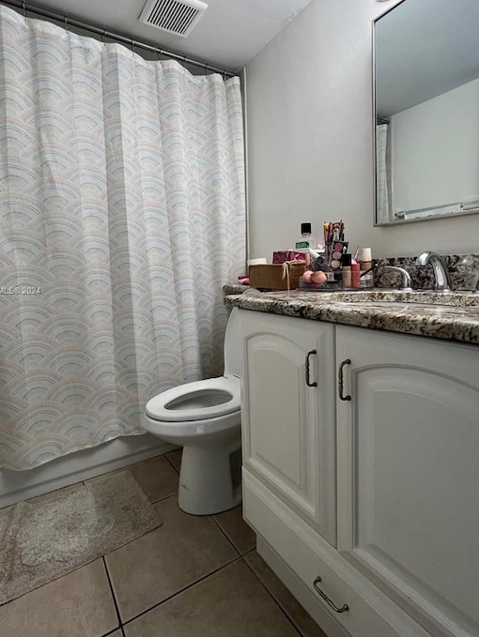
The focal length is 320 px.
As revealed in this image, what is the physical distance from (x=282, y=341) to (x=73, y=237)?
109cm

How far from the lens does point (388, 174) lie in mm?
1180

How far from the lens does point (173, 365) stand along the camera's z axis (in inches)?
67.7

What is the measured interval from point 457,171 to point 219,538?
1494 mm

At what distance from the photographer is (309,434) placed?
823mm

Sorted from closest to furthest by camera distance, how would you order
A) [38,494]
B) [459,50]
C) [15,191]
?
[459,50]
[15,191]
[38,494]

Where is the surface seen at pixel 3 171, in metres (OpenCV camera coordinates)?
(-0.97, -0.61, 1.20)

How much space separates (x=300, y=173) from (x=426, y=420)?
1.30 meters

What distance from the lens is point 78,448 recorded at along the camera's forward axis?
150cm

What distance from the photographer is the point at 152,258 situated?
62.4 inches

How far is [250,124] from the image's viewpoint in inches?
70.6

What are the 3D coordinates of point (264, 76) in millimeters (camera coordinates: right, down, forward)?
(132, -1329, 1645)

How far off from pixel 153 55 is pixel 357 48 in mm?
1059

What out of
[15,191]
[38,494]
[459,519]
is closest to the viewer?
[459,519]

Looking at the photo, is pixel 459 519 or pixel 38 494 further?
pixel 38 494

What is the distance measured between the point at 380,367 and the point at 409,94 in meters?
1.03

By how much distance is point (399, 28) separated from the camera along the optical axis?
3.52 feet

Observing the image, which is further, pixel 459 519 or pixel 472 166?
pixel 472 166

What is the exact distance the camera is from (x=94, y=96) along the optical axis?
135 cm

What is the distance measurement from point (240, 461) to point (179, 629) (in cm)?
63

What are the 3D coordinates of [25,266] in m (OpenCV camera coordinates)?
(-0.92, -0.23, 1.30)

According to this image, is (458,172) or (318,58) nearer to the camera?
(458,172)

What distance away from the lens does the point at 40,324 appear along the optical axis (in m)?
1.35
